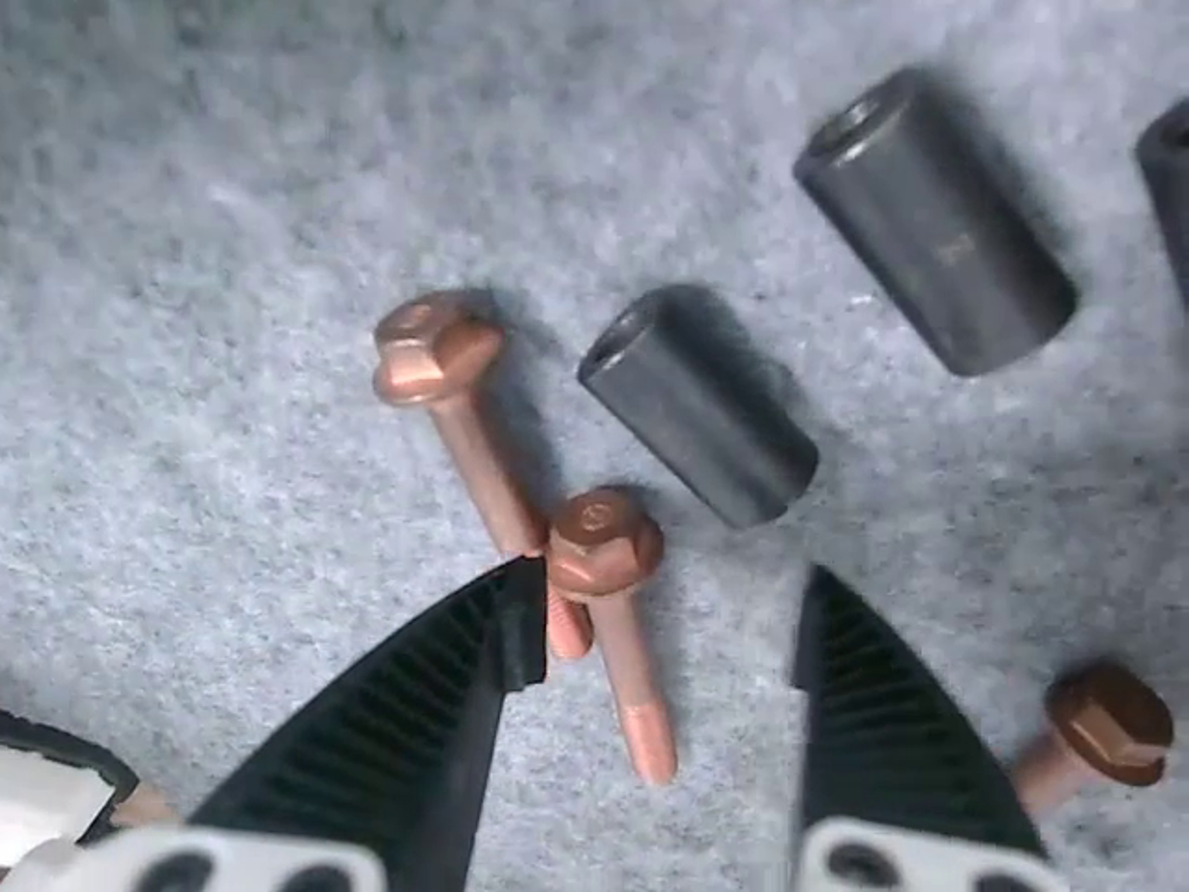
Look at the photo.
the short sleeve at pixel x=697, y=433 broader than 0.009 m
True or false?

true

Determine the length of the short sleeve at pixel x=697, y=433. Answer in m. Tell me briefly.

My estimate is 0.037 m.

Determine the distance from the outer bolt at pixel x=1097, y=731 to the short sleeve at pixel x=697, y=433. Answer in m. Tell me briefly.

Best guess: 0.087 m.

the depth at the outer bolt in m? Tell me briefly.

It's roughly 0.139 m from the lens.

